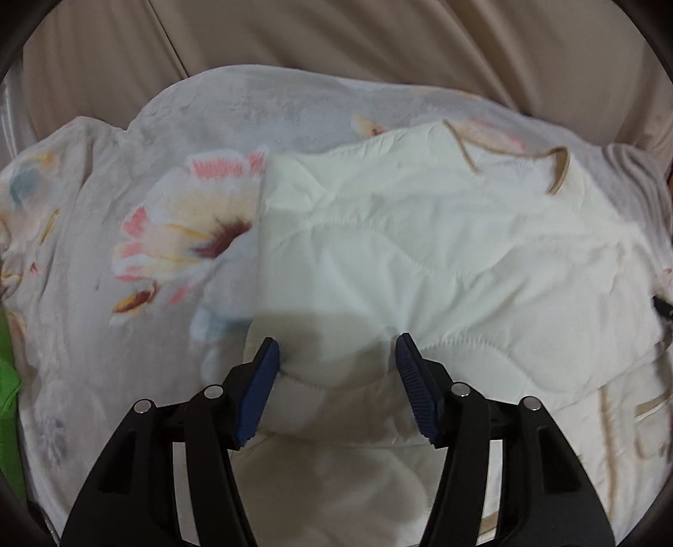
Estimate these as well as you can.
Q: I need to know which of the spot at pixel 313,78 and the spot at pixel 250,313 is farther from the camera.
A: The spot at pixel 313,78
Q: Estimate how far from the lens the spot at pixel 199,118 is. Roughly is fine. Spell it out.
A: Twenty-six centimetres
Q: Which one is deeper in the image, the spot at pixel 182,368 or the spot at pixel 343,402?
A: The spot at pixel 182,368
